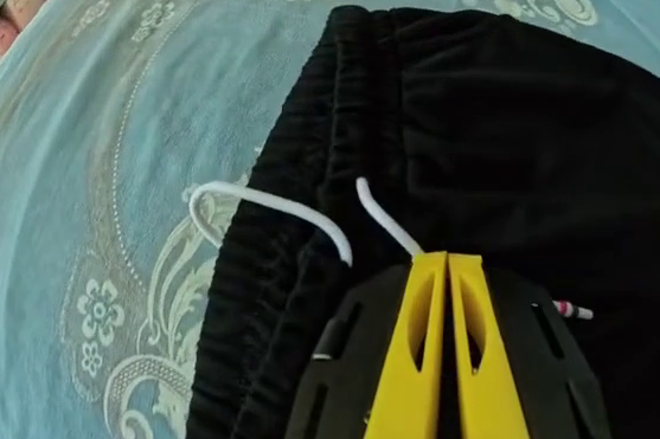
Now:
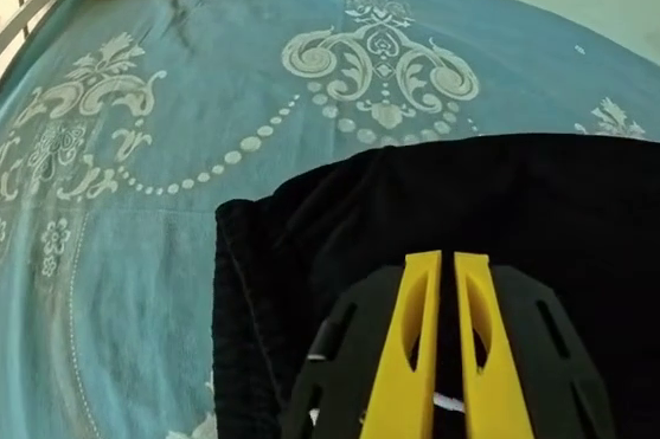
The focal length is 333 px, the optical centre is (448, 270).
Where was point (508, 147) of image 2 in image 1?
[617, 63]
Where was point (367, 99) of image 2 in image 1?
out of view
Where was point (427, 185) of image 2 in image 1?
[536, 54]
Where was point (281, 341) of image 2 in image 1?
[356, 115]
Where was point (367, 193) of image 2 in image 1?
[480, 39]
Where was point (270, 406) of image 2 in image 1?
[316, 174]
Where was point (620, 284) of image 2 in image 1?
out of view
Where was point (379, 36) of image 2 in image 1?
out of view
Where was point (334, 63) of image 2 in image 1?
out of view
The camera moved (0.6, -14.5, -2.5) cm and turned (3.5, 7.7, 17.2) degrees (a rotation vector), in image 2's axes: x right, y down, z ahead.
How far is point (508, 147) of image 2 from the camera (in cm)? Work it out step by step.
In image 1: (617, 63)
Lens distortion: too large to triangulate
Estimated depth ≈ 45.3 cm
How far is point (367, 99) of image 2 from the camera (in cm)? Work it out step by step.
In image 1: out of view, so can't triangulate
Estimated depth ≈ 45.3 cm
